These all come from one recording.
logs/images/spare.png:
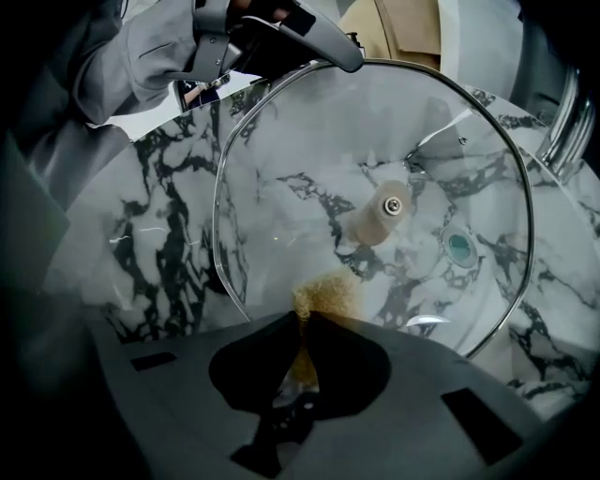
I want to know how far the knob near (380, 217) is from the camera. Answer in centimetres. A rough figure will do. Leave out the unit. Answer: 11
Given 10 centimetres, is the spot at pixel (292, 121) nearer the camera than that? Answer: nope
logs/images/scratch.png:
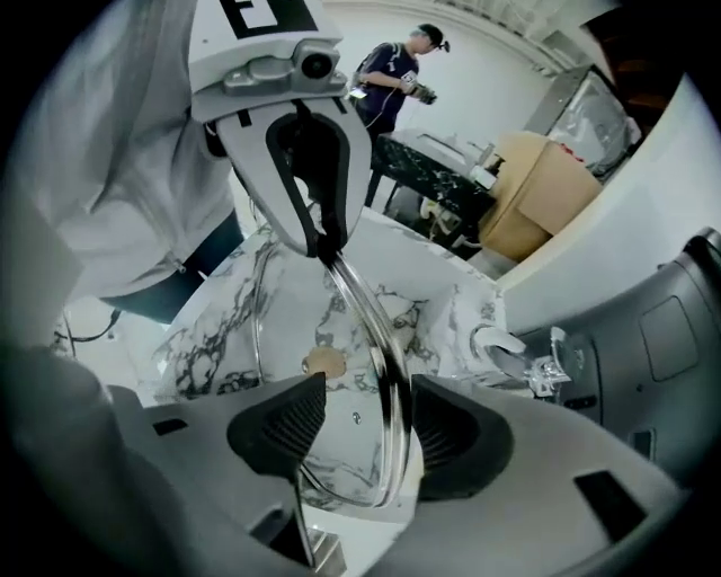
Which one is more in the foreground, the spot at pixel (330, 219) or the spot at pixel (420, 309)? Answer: spot at pixel (330, 219)
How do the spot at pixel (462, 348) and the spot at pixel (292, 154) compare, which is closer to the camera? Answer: spot at pixel (292, 154)
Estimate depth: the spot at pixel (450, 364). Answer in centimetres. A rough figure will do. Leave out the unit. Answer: 25
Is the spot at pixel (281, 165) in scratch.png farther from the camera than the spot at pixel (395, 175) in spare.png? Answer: nope
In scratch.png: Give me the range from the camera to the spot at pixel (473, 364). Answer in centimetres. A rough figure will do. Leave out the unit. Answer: 26
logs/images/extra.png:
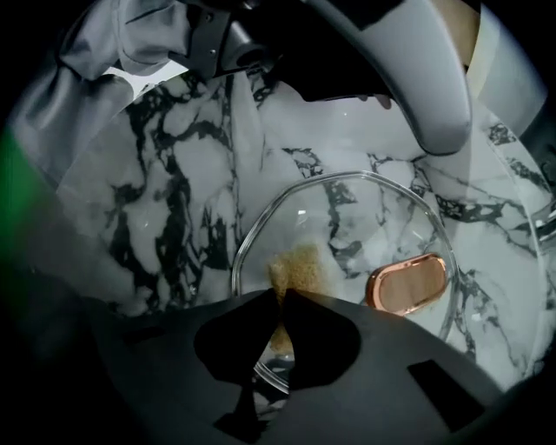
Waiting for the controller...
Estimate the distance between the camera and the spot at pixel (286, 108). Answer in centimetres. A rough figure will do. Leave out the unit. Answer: 16
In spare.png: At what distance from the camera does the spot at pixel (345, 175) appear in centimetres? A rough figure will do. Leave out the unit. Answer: 23
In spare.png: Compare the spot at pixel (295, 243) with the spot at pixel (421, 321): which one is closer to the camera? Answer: spot at pixel (421, 321)
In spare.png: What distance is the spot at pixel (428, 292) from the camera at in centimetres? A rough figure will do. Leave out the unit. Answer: 11
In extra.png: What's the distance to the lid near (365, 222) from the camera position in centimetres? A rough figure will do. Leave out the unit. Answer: 15
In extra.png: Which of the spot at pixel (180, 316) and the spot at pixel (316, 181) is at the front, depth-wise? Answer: spot at pixel (180, 316)
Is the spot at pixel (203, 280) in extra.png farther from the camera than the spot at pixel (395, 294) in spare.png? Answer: nope
